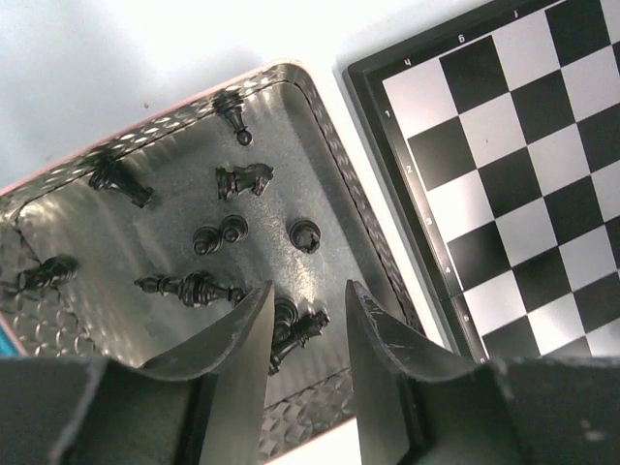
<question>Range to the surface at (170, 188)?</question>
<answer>206 mm</answer>
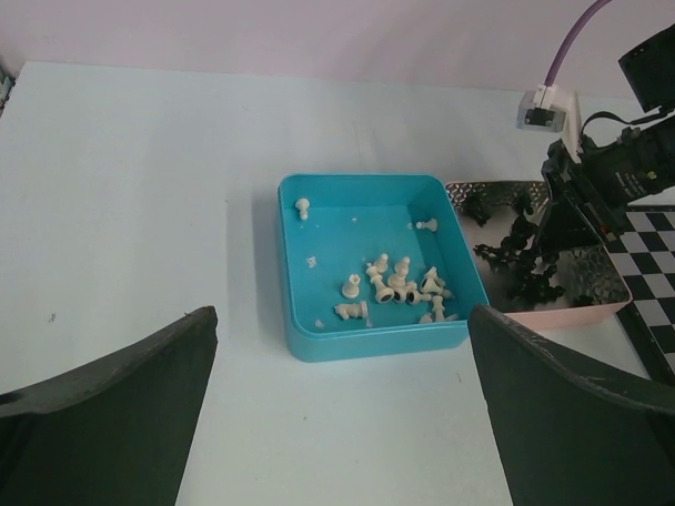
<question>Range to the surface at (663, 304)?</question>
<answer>484 mm</answer>
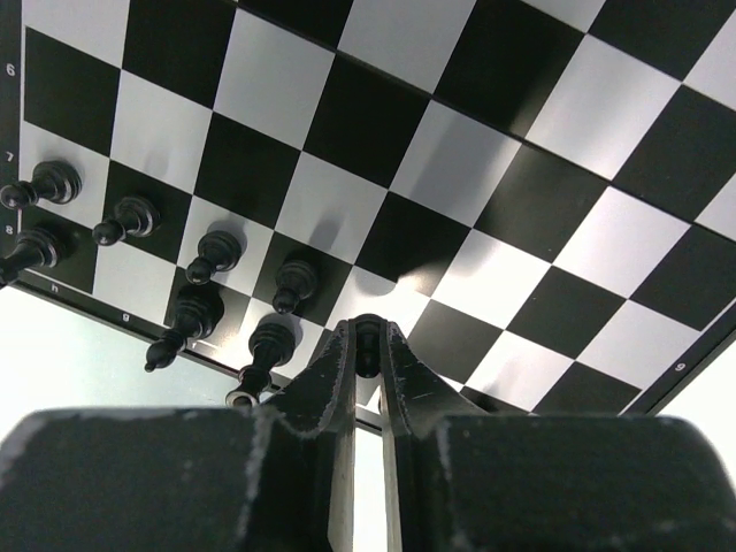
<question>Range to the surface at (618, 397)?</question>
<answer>182 mm</answer>
